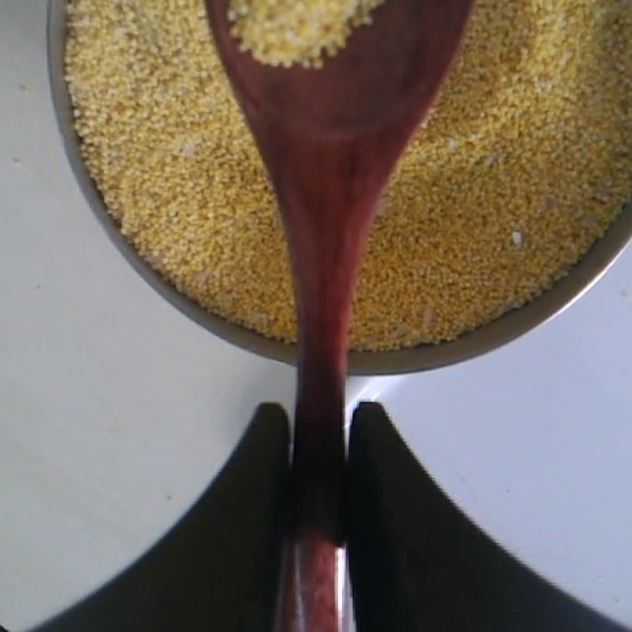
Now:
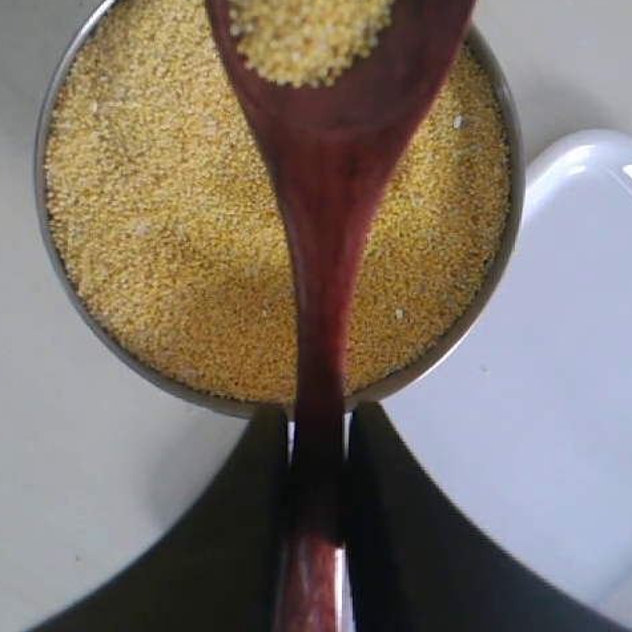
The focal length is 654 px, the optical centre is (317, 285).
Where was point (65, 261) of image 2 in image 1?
[103, 193]
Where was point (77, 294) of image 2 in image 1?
[121, 232]
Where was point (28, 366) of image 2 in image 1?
[97, 303]
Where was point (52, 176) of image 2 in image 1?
[76, 89]
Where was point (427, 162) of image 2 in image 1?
[558, 29]
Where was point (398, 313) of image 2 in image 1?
[515, 237]
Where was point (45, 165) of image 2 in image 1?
[67, 76]
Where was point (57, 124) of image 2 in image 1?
[74, 22]
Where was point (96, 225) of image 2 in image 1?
[135, 147]
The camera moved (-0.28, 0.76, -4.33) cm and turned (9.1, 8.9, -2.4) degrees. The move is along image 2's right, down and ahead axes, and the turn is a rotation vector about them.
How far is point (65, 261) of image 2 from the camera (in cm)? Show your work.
Same point in image 1: (103, 193)
Lens distortion: small
Corrected for the turn = (103, 193) rotated by (-9.1, -8.9, 2.4) degrees = (-11, 284)
Parallax in x = -11 − 65 = -76 px
Pixels from centre = -11 − 317 = -328 px
Depth = (focal length × move right − pixels from centre × move ahead) ÷ parallax = (654 × (-0.28) − (-328) × (-4.33)) ÷ (-76) = (-183.12 − 1420.24) ÷ (-76) = -1603.36 ÷ (-76) = 21.1 cm
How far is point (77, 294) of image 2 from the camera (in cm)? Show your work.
Same point in image 1: (121, 232)
Lens distortion: small
Corrected for the turn = (121, 232) rotated by (-9.1, -8.9, 2.4) degrees = (4, 325)
Parallax in x = 4 − 77 = -73 px
Pixels from centre = 4 − 317 = -313 px
Depth = (focal length × move right − pixels from centre × move ahead) ÷ parallax = (654 × (-0.28) − (-313) × (-4.33)) ÷ (-73) = (-183.12 − 1355.29) ÷ (-73) = -1538.41 ÷ (-73) = 21.1 cm
